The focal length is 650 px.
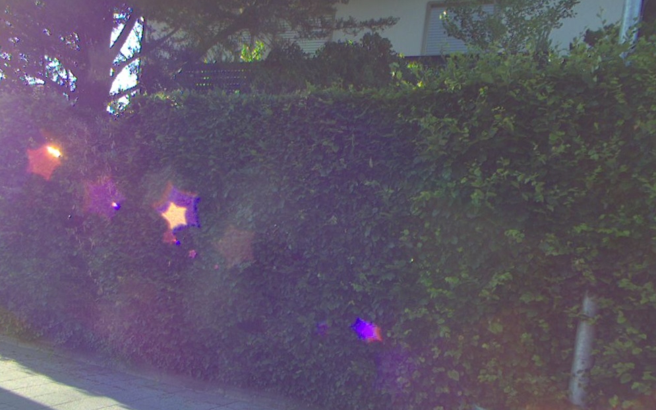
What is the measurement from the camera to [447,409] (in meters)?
5.37

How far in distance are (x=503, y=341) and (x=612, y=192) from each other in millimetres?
1295

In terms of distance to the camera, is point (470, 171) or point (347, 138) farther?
point (347, 138)

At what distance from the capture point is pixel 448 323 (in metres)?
5.33

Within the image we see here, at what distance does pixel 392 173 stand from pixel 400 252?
2.05 ft

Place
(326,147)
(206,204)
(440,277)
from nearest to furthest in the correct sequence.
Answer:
(440,277)
(326,147)
(206,204)

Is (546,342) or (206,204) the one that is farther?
(206,204)

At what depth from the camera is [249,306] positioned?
612cm

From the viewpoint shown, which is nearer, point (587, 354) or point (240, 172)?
point (587, 354)

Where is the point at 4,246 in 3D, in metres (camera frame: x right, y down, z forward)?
(-3.80, 0.45, 7.23)

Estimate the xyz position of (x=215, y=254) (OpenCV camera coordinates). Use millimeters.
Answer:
(-1075, 454, 6159)

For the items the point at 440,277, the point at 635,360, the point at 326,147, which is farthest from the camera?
the point at 326,147

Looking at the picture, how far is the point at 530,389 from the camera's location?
16.6 feet

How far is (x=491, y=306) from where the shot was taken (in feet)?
17.0

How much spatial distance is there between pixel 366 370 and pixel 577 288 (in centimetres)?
178

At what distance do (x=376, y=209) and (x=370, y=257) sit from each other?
396 millimetres

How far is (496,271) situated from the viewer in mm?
5275

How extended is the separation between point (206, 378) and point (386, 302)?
204 cm

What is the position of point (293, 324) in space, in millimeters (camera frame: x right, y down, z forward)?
(-313, 1039, 5835)

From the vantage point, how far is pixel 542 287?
5113 millimetres

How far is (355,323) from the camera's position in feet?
18.6

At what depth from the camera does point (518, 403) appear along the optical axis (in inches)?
198

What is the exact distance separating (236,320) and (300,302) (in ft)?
2.49
